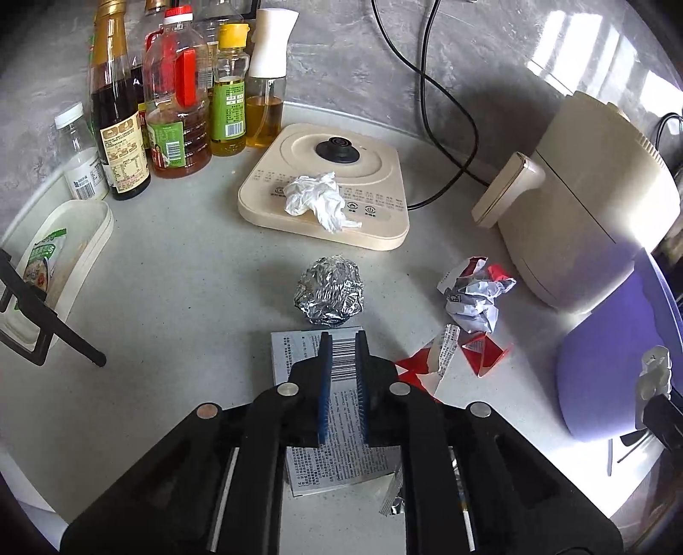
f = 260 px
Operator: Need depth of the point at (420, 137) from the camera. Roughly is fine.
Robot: About 36 cm.
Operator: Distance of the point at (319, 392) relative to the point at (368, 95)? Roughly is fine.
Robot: Looks like 39 cm.
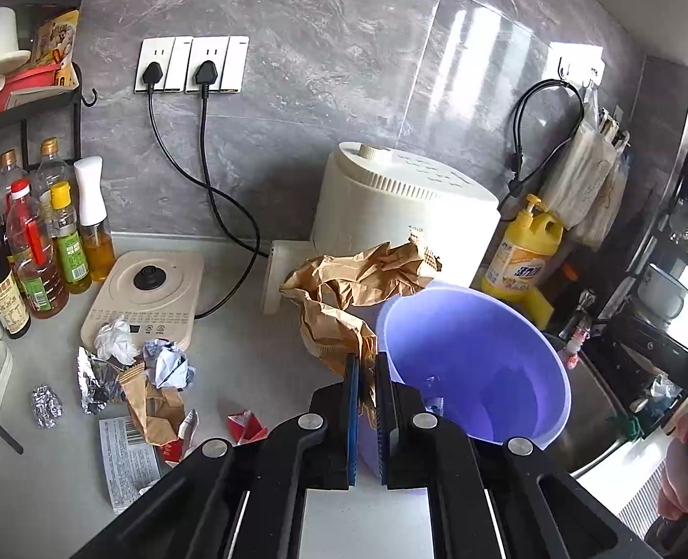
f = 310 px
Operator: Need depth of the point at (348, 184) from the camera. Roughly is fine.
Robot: About 29 cm.
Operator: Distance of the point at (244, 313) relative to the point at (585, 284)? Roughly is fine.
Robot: Looks like 73 cm.
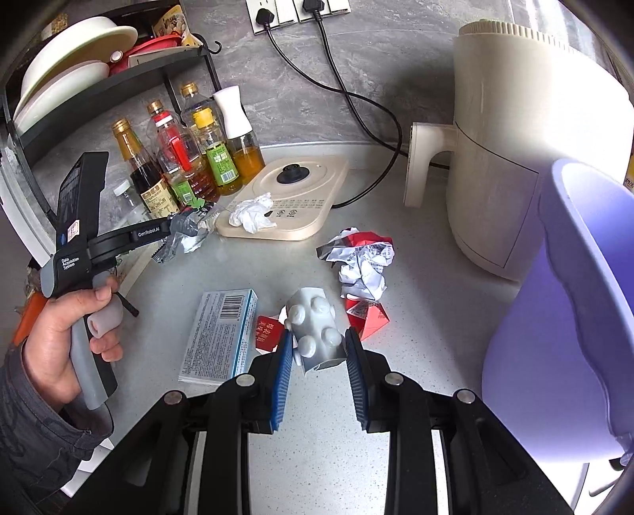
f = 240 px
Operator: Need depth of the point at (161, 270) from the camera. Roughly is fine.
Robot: About 34 cm.
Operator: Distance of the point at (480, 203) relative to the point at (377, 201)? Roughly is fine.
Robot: Looks like 18 cm.
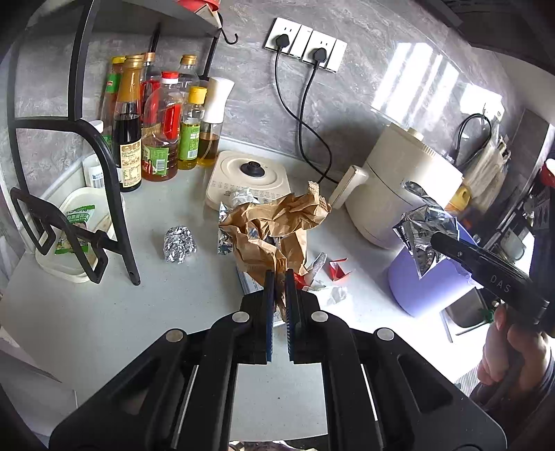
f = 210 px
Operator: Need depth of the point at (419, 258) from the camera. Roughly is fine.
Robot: About 18 cm.
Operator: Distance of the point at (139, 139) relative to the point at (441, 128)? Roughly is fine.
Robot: Looks like 79 cm.
